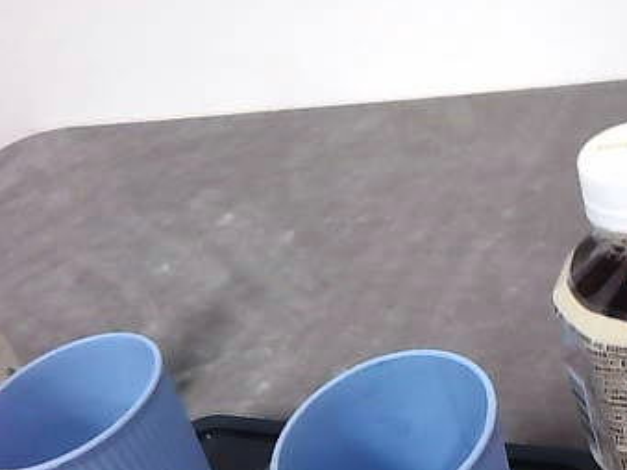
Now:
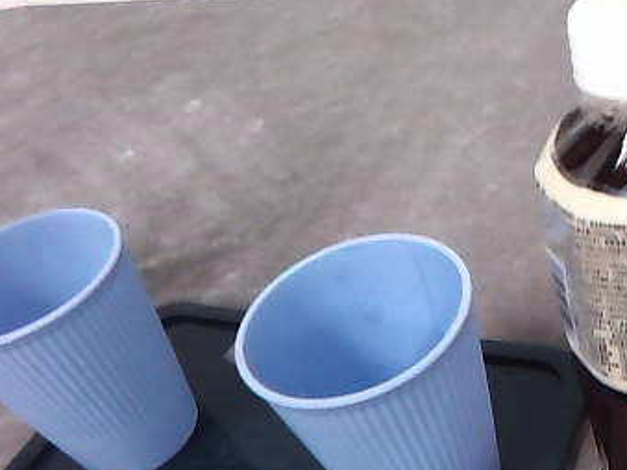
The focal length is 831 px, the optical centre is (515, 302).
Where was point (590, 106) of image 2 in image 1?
[602, 237]
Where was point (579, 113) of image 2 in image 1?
[592, 243]
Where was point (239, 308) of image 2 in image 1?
[271, 418]
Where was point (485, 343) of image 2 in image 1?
[511, 447]
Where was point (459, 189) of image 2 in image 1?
[482, 293]
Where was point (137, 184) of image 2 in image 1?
[174, 297]
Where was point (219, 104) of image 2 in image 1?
[251, 217]
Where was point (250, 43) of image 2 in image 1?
[280, 157]
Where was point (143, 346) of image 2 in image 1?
[181, 464]
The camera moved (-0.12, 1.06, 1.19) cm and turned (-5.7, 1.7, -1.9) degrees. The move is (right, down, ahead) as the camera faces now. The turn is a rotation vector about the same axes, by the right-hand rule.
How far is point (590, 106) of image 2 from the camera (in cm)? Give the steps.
Same point in image 1: (602, 237)
Lens distortion: small
Without the rotation = (602, 237) rotated by (5.7, -1.7, 1.9) degrees = (582, 156)
Disparity in y = 156 - 106 = 50 px
Pixels from centre = 156 - 302 = -146 px
Depth = (focal length × move down - pixels from centre × move ahead) / disparity = (831 × 1.06 - (-146) × 1.19) / 50 = (880.86 - (-173.74)) / 50 = 1054.6 / 50 = 21.1 cm
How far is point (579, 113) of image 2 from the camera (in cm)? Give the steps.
Same point in image 1: (592, 243)
Lens distortion: small
Without the rotation = (592, 243) rotated by (5.7, -1.7, 1.9) degrees = (571, 162)
Disparity in y = 162 - 113 = 49 px
Pixels from centre = 162 - 302 = -140 px
Depth = (focal length × move down - pixels from centre × move ahead) / disparity = (831 × 1.06 - (-140) × 1.19) / 49 = (880.86 - (-166.6)) / 49 = 1047.46 / 49 = 21.4 cm
